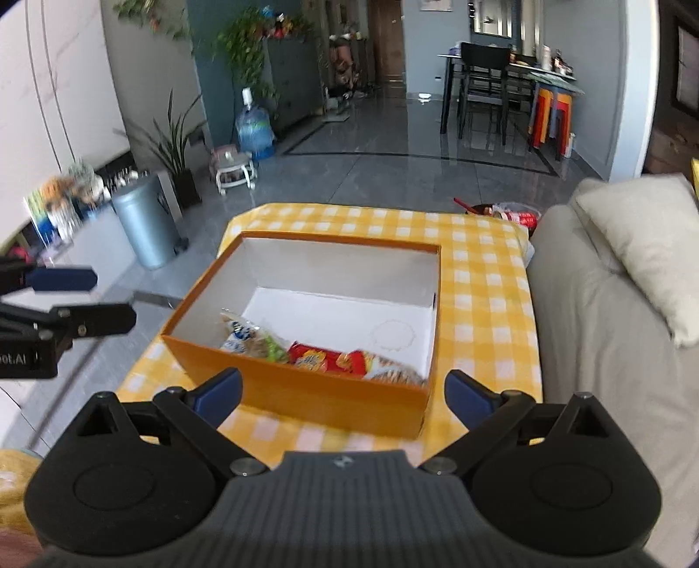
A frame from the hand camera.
How far from the camera would you say the box @ x=302, y=393 is?
[A] 31.5 cm
[B] 63.0 cm
[A]
Let me know the depth of the point at x=535, y=189.
[A] 173.1 cm
[B] 114.4 cm
[A]
closer to camera: the point at x=462, y=432 or the point at x=372, y=198?
[A] the point at x=462, y=432
[B] the point at x=372, y=198
[A]
